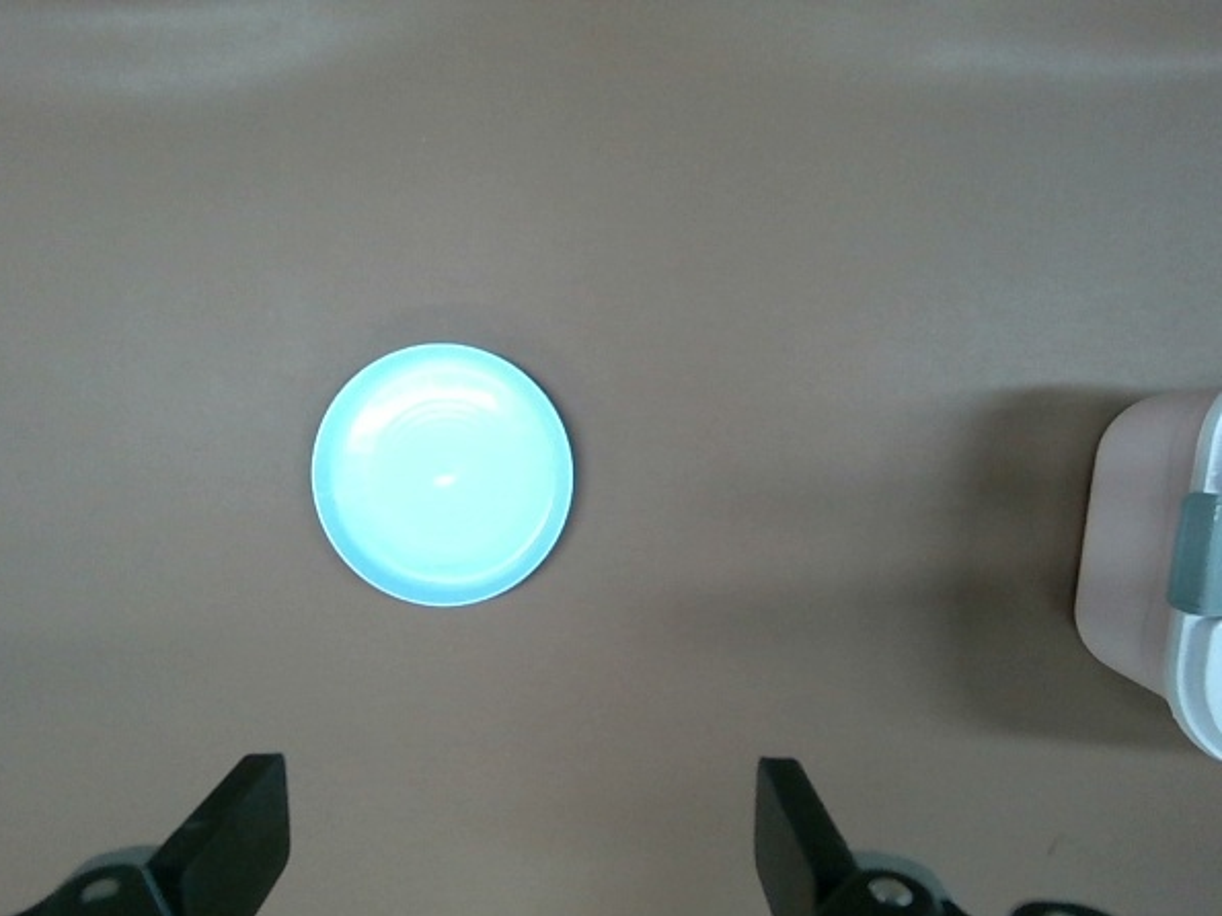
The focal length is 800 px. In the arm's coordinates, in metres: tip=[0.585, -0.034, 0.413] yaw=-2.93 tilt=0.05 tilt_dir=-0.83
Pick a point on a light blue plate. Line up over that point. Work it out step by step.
Light blue plate: pixel (444, 463)
Spot straight below the gripper: (572, 560)
Offset right in the image ≈ -0.090 m
Offset up in the image ≈ 0.072 m
Image right, in the arm's axes = (cos(yaw), sin(yaw)) = (cos(-2.93), sin(-2.93)) = (-0.978, -0.210)
Image up, in the arm's axes = (-sin(yaw), cos(yaw)) = (0.210, -0.978)
Move = offset right × image right + offset up × image up = -0.090 × (-0.978, -0.210) + 0.072 × (0.210, -0.978) = (0.103, -0.052) m
New position = tip + move = (0.585, -0.034) + (0.103, -0.052) = (0.688, -0.086) m
Distance to move = √(0.103² + (-0.052)²) = 0.115 m
Already lined up (within 0.02 m)? 0.115 ≥ 0.02, so no
